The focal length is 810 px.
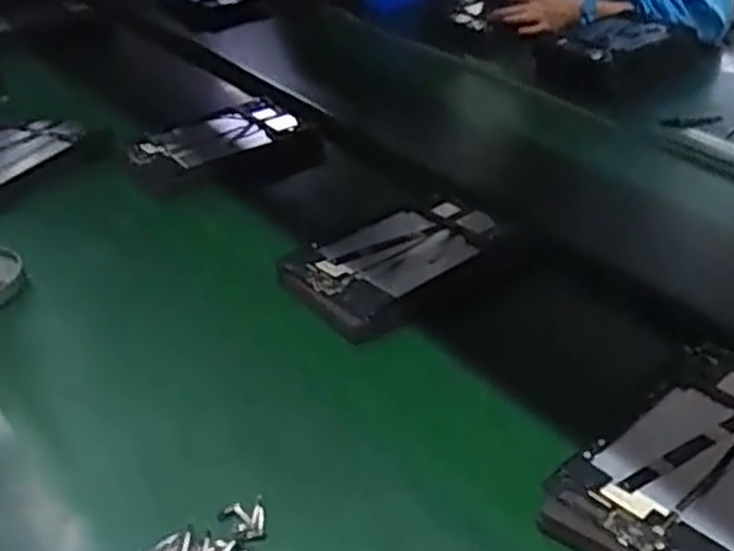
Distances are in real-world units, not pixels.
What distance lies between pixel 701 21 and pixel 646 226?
0.394 meters

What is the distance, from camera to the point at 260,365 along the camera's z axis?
0.790 meters

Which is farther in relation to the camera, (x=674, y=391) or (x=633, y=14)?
(x=633, y=14)

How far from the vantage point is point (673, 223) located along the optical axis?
1.171 m

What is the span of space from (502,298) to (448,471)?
0.215 metres

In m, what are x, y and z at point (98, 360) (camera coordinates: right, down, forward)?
(-0.267, 0.087, 0.835)

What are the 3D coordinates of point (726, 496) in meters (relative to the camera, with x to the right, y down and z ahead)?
(0.266, 0.163, 0.573)

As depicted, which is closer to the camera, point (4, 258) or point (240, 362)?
point (240, 362)

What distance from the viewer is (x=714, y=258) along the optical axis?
44.91 inches

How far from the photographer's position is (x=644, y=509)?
1.856 ft

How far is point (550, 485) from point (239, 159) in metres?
0.700

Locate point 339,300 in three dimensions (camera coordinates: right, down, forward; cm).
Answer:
(-2.6, 2.6, 80.8)

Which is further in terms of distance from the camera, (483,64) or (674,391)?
(483,64)

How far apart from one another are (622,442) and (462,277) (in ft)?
0.814

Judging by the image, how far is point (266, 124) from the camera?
116.2cm

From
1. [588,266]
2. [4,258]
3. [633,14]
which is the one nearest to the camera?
[588,266]

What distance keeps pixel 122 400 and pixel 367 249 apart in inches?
11.66

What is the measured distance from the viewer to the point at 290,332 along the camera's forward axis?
2.690 ft

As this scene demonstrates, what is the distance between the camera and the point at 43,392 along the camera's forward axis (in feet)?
2.729

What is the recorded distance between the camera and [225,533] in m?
0.589

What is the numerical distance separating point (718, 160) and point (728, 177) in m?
0.029

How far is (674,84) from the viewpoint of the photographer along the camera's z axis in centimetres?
132.1

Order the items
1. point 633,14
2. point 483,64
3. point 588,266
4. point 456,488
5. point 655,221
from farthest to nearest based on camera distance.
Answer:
point 483,64 > point 633,14 > point 655,221 > point 588,266 > point 456,488
